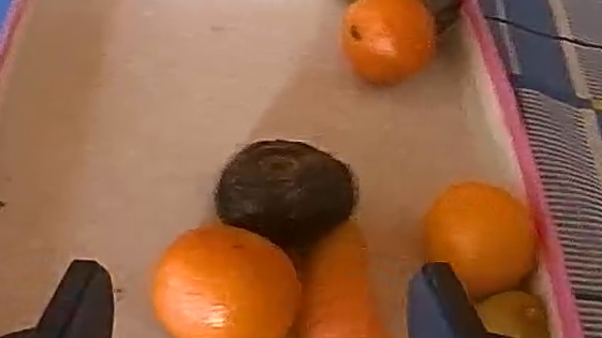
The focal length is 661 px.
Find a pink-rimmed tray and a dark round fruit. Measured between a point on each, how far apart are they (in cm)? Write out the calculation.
Pink-rimmed tray: at (6, 95), depth ~ 21.9 cm
Dark round fruit: at (286, 193), depth ~ 19.6 cm
Gap across the image ~ 10.1 cm
Depth gap = 21.9 - 19.6 = 2.3 cm
Distance = sqrt(gap across the image**2 + depth gap**2) = sqrt(10.1**2 + 2.3**2) = 10.4 cm
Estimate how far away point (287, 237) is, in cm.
19.3
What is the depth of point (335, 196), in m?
0.200
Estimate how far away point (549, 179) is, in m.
0.250
